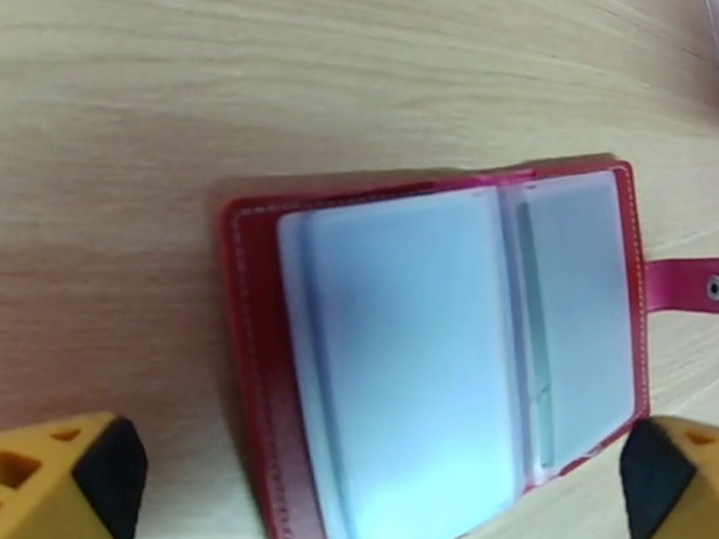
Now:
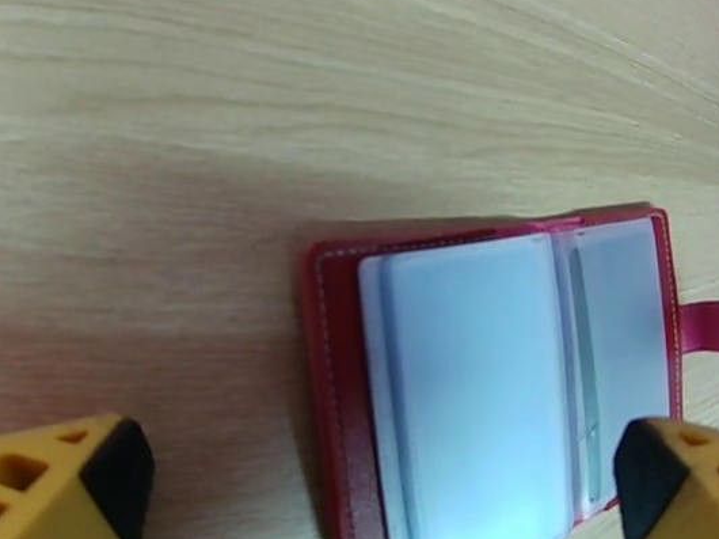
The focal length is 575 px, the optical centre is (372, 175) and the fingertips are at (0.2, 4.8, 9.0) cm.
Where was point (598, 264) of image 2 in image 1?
[551, 219]
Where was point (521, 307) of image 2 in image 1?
[461, 265]
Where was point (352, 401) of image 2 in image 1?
[274, 361]
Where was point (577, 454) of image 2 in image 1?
[526, 419]
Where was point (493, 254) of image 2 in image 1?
[429, 209]
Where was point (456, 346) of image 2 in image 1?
[387, 307]
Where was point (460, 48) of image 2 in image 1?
out of view
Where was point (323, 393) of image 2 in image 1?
[244, 354]
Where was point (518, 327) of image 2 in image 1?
[458, 286]
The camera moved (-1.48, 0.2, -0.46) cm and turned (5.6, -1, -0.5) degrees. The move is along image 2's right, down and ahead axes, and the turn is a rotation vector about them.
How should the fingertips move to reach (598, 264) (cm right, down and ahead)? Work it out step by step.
Match in image 1: (551, 219)
Lens distortion: too large to triangulate
Estimated depth ≈ 17.0 cm
Right of the camera ≈ 7.2 cm
Down from the camera ≈ 2.8 cm
Offset = (right, down, depth) − fingertips = (7.2, 2.8, 17.0) − (0.2, 4.8, 9.0) = (7.0, -2.0, 8.0) cm
If I closed now, would that point be between the fingertips? no
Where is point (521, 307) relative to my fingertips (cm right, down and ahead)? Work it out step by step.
Match in image 1: (461, 265)
Lens distortion: too large to triangulate
Estimated depth ≈ 14.6 cm
Right of the camera ≈ 4.0 cm
Down from the camera ≈ 3.5 cm
Offset = (right, down, depth) − fingertips = (4.0, 3.5, 14.6) − (0.2, 4.8, 9.0) = (3.8, -1.3, 5.6) cm
If I closed now, would that point be between the fingertips? no
